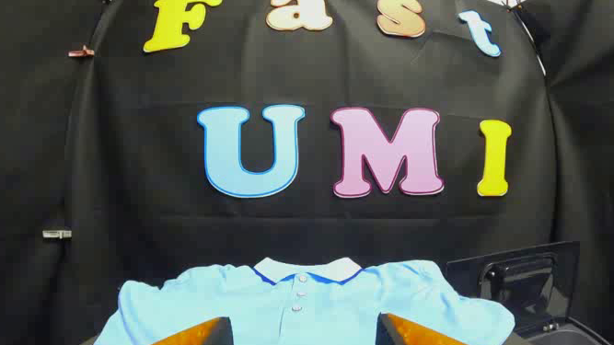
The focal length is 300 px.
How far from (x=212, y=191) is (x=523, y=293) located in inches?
34.22

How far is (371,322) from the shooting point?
0.792 ft

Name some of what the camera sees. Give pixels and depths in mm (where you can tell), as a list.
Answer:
- shirt [309, 319]: 255 mm
- white collar [307, 269]

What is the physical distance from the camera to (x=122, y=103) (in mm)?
888

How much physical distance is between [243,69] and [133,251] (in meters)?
0.782

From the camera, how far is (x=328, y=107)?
937 mm

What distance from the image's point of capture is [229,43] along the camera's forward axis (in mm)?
931

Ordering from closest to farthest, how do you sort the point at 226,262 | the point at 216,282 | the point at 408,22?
the point at 216,282 < the point at 226,262 < the point at 408,22

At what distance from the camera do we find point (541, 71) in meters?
0.990

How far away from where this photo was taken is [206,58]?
920 millimetres

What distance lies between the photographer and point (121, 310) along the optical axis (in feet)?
0.708

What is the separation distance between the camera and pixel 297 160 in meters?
0.912

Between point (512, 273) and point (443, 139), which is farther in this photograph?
point (443, 139)

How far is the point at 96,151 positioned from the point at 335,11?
1.036m

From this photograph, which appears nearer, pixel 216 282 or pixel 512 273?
pixel 216 282

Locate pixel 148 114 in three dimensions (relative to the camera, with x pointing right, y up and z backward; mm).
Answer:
(-524, 230, -892)

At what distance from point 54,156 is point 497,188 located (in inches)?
62.46

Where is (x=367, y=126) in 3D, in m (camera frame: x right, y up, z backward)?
(0.192, 0.169, -0.937)
